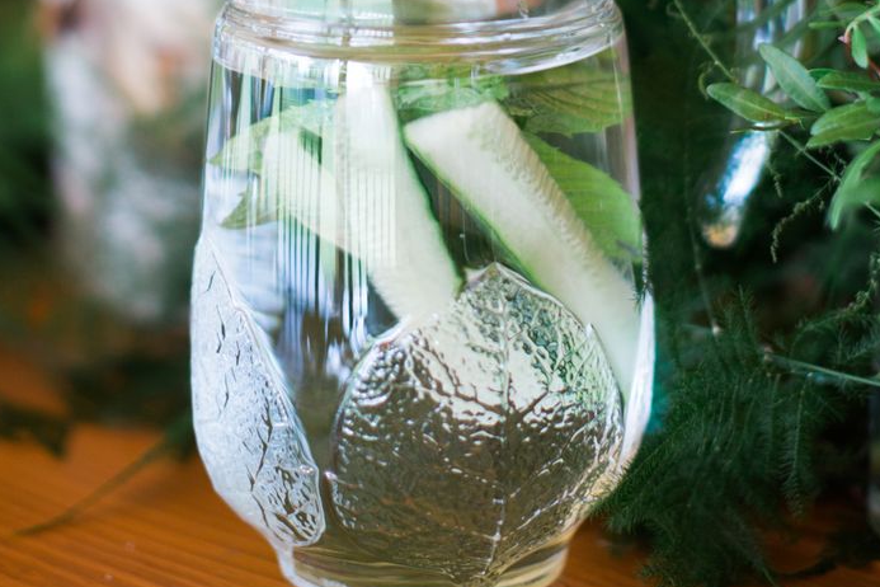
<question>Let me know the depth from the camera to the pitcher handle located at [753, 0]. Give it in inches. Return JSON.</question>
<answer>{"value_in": 23.0}</answer>
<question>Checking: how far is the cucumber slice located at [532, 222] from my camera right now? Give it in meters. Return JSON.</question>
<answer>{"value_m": 0.526}</answer>
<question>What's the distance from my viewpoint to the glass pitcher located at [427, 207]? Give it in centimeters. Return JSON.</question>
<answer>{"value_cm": 51.6}</answer>
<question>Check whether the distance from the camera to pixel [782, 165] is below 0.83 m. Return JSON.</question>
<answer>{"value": true}</answer>
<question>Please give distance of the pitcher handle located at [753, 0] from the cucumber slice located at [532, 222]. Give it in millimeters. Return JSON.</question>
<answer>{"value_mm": 109}</answer>
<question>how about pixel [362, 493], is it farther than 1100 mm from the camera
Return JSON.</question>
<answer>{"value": false}</answer>
